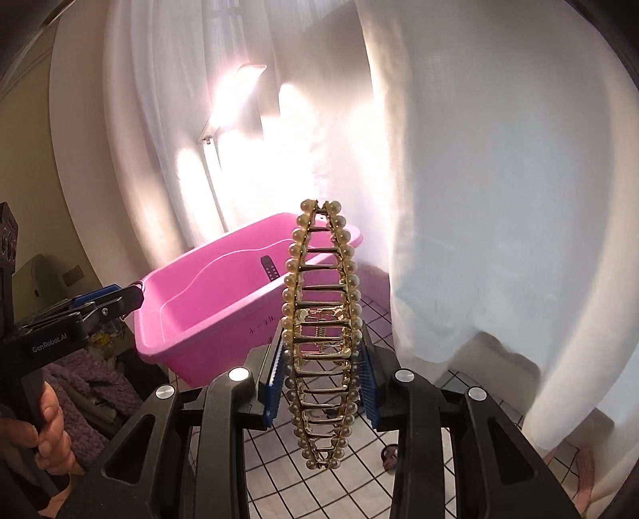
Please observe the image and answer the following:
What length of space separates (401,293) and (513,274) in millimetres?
143

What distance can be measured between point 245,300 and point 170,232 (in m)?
0.466

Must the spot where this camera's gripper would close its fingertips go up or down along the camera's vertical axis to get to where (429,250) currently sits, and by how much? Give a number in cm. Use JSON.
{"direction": "up", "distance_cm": 5.7}

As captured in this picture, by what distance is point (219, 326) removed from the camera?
26.0 centimetres

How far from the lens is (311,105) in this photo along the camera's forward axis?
321mm

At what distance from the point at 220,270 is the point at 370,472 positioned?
45.5cm

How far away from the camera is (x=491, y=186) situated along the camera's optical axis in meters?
0.198

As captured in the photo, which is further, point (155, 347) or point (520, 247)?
point (155, 347)

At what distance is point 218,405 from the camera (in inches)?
2.40

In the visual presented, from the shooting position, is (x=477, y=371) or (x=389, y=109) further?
(x=477, y=371)

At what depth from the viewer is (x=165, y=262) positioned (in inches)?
22.05

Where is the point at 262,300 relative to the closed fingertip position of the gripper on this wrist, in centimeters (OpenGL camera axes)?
(-7.0, 0.2, -15.5)

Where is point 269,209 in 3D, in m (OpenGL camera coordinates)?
(-0.141, 0.169, -0.650)

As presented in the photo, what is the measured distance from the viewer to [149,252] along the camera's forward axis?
52.5cm

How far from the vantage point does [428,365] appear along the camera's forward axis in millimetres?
300

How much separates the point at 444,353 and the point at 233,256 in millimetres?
430

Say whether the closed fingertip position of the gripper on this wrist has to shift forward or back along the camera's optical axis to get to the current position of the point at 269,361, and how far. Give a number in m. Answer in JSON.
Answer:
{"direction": "back", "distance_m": 0.042}

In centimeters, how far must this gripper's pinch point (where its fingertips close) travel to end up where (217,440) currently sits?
8.6

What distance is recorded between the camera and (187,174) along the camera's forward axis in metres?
0.510

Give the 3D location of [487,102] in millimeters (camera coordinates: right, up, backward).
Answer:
(163, 165, -154)

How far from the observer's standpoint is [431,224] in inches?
8.33

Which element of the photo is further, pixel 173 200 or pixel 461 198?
pixel 173 200

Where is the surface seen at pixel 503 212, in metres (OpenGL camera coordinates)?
(0.195, 0.063, -0.204)

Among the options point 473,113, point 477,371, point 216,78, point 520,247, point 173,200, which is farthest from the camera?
point 173,200

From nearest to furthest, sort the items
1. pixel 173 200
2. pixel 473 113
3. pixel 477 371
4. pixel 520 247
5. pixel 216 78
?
pixel 473 113, pixel 520 247, pixel 477 371, pixel 216 78, pixel 173 200

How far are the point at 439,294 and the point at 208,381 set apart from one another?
0.318m

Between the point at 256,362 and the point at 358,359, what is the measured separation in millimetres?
43
